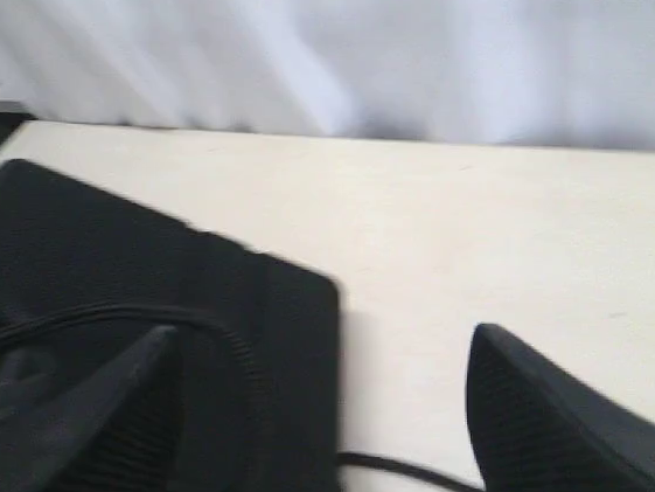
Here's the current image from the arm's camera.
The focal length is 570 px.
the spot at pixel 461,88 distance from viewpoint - 0.428 m
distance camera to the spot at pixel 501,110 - 0.433 m
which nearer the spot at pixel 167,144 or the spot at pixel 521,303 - the spot at pixel 521,303
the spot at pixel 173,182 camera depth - 0.602 m
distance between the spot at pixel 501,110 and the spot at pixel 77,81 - 0.445 m
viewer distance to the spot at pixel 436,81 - 0.431 m
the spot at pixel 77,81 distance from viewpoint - 0.613 m
